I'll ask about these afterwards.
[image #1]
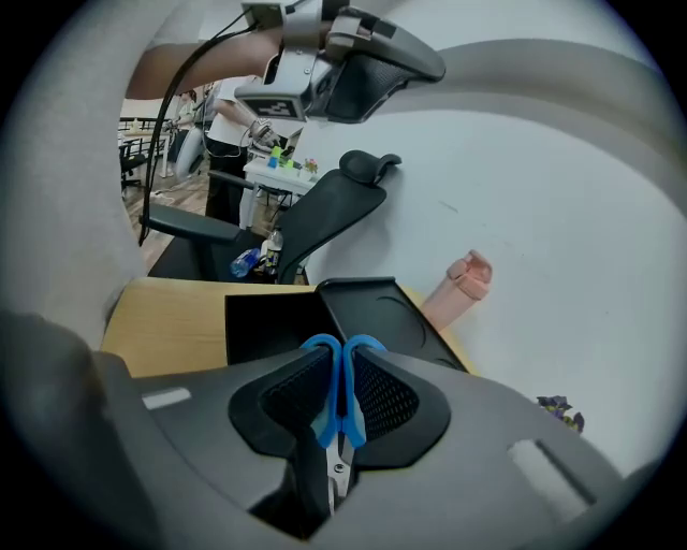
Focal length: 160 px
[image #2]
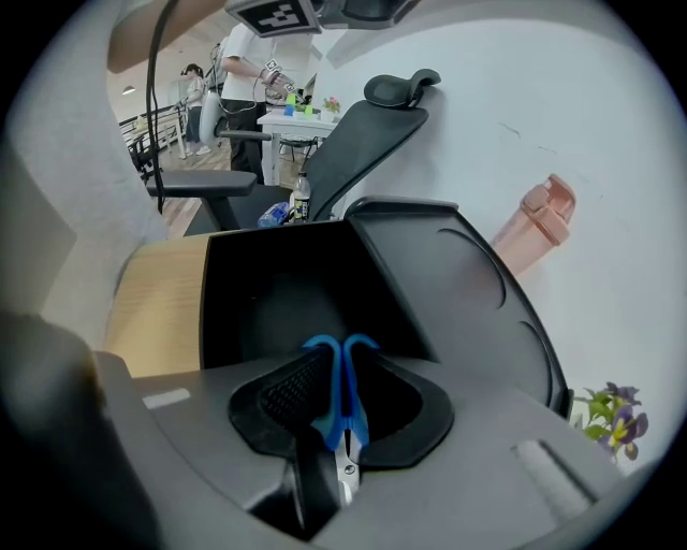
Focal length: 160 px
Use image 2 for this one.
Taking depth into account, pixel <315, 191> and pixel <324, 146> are 0.230 m apart.
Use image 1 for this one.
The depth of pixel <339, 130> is 1.122 m.
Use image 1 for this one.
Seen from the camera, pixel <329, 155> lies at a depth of 1.199 m.
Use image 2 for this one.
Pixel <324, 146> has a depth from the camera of 0.567 m.
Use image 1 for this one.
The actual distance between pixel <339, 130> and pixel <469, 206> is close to 1.336 m.
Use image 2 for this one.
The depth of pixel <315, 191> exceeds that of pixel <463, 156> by 0.224 m.
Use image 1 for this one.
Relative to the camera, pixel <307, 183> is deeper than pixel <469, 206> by 0.592 m.
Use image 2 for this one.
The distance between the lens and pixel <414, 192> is 0.502 m.
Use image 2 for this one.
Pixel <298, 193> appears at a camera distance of 0.561 m.
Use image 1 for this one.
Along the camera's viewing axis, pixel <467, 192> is 0.358 m out.
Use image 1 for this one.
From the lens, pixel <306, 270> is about 1.278 m away.
